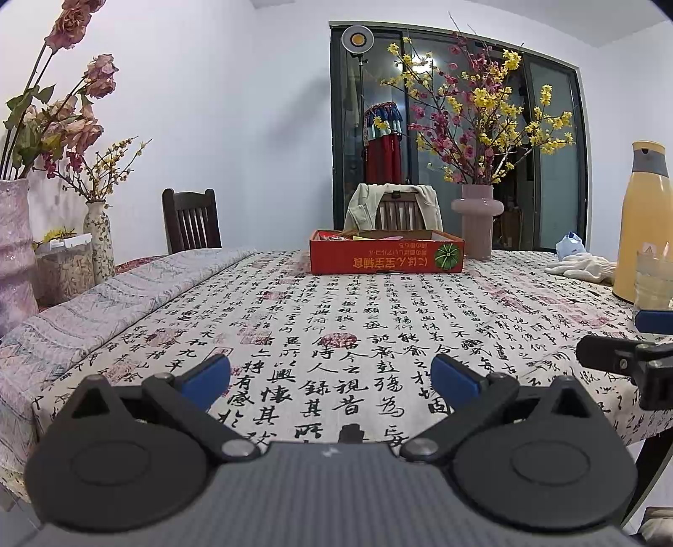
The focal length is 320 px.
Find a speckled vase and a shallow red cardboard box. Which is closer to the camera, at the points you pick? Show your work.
Speckled vase: pixel (96, 223), depth ≈ 54.1 cm
Shallow red cardboard box: pixel (421, 251), depth ≈ 62.9 cm
Compare the depths: 54.1 < 62.9
Closer: speckled vase
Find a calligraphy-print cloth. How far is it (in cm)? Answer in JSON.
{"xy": [328, 356], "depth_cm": 30.9}
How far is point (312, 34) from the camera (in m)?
1.877
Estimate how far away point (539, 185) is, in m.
2.161
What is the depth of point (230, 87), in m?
1.563
